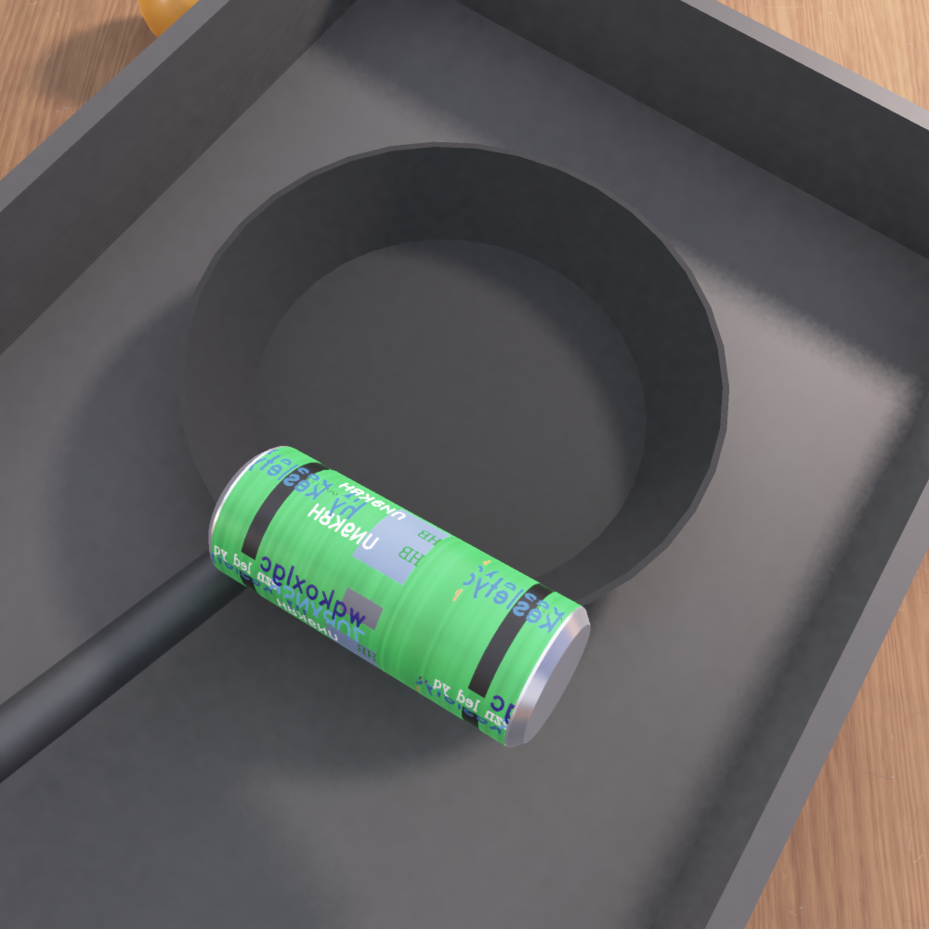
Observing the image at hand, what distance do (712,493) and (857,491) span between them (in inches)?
2.79

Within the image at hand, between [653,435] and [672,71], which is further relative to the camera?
[672,71]

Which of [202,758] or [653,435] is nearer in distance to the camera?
[202,758]

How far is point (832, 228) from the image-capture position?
549 millimetres

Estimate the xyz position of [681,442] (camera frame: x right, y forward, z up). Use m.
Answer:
(0.097, 0.462, 0.010)

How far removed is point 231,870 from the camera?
1.315ft

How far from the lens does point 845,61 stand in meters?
0.60

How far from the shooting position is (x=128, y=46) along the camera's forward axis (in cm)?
56.5

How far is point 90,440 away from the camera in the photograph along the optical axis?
0.47 metres

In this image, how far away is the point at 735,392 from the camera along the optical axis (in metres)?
0.50

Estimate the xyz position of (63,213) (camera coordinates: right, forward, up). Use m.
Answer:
(-0.181, 0.464, 0.113)

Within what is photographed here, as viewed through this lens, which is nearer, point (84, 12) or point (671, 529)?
point (671, 529)

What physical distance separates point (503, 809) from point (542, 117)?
1.189 feet

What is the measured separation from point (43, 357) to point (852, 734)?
0.40 meters

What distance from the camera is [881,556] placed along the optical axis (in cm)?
41.1

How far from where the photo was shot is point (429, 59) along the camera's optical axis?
1.884 ft

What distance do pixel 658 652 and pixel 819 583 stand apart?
0.08 metres
